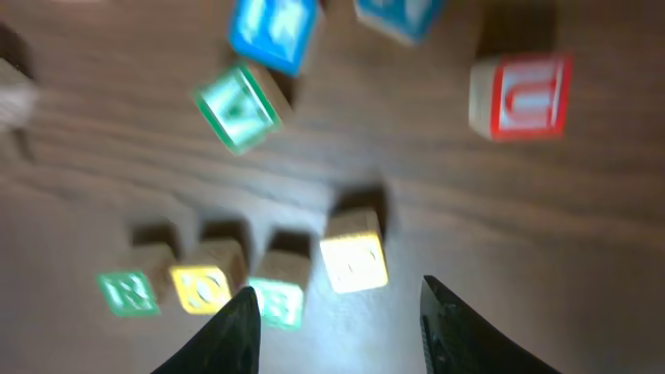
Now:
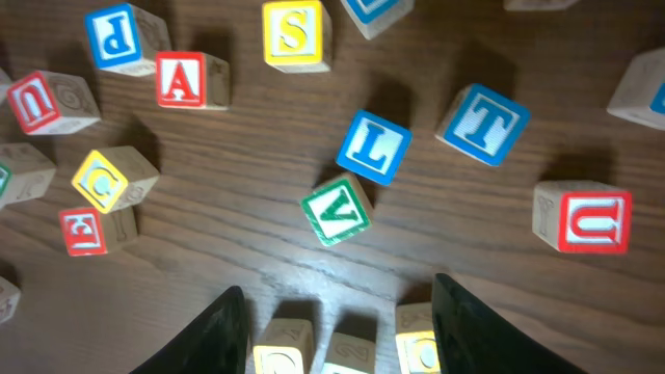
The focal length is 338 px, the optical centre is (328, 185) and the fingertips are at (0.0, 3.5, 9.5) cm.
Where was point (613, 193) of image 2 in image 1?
[551, 62]
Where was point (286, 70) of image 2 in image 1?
out of view
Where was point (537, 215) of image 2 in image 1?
[472, 103]
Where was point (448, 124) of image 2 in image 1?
out of view
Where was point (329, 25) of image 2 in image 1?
out of view
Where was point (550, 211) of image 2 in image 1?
[484, 95]
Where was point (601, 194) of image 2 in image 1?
[537, 65]
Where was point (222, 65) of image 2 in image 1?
out of view
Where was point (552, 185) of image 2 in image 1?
[488, 63]
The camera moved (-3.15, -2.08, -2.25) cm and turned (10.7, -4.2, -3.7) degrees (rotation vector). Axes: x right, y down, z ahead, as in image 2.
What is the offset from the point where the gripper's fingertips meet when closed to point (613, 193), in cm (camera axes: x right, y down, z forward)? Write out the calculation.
Match in image 1: (551, 62)
Lens distortion: small
With the camera's turn undone = (551, 62) rotated by (-10.7, 4.2, 3.7) degrees = (583, 140)
Shift in y = 140 - 193 = -53 px
Pixels from centre = 140 - 185 = -45 px
Depth = (focal length * move down - pixels from centre * move ahead) / shift = (338 * (-2.08) - (-45) * (-2.25)) / (-53) = (-703.04 - 101.25) / (-53) = -804.29 / (-53) = 15.2 cm
Right of the camera ~ 13.0 cm
Down from the camera ~ 0.4 cm
Offset = (right, down, depth) - fingertips = (13.0, 0.4, 15.2) - (0.0, 3.5, 9.5) = (13.0, -3.1, 5.7) cm
Between the fingers? no
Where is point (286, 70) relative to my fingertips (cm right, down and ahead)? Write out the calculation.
Match in image 1: out of view, so can't triangulate
Estimated depth ~ 18.8 cm
Right of the camera = (x - centre x) * depth / focal length = (286 - 328) * 18.8 / 338 = -2.3 cm
Down from the camera = (y - centre y) * depth / focal length = (70 - 185) * 18.8 / 338 = -6.4 cm
Offset = (right, down, depth) - fingertips = (-2.3, -6.4, 18.8) - (0.0, 3.5, 9.5) = (-2.3, -9.9, 9.3) cm
Between the fingers? no
